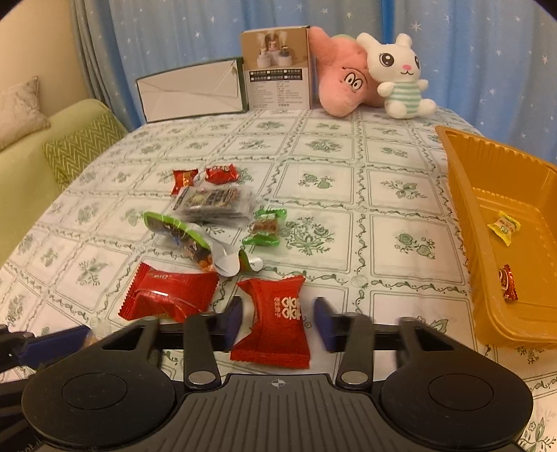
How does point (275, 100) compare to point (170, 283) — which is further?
point (275, 100)

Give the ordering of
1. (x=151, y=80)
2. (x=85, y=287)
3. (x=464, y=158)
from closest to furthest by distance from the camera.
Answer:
(x=85, y=287)
(x=464, y=158)
(x=151, y=80)

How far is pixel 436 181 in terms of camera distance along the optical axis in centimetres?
26.9

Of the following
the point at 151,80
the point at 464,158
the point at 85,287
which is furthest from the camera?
the point at 151,80

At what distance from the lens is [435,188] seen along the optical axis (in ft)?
0.856

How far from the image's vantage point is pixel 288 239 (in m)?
0.224

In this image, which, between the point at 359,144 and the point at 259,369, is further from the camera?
the point at 359,144

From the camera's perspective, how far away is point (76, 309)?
0.601ft

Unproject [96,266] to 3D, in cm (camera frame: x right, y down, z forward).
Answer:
(-18.6, 2.6, 22.0)

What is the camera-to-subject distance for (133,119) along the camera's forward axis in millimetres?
1152

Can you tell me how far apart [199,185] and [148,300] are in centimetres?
18.1

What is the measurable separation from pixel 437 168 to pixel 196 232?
0.301 metres

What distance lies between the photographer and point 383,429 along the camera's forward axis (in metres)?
0.039

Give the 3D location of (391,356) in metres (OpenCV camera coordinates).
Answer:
(0.066, 0.067, 0.131)

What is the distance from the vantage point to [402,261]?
0.634 ft

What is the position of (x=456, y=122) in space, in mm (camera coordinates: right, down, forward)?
(393, -259, 429)

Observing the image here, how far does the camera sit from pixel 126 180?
343mm

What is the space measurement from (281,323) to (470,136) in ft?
0.985

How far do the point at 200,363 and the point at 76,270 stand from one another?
0.250 metres

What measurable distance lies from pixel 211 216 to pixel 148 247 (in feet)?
0.233

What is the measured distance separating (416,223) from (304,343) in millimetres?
158

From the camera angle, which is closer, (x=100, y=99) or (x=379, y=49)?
(x=379, y=49)

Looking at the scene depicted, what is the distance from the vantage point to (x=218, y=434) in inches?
1.54
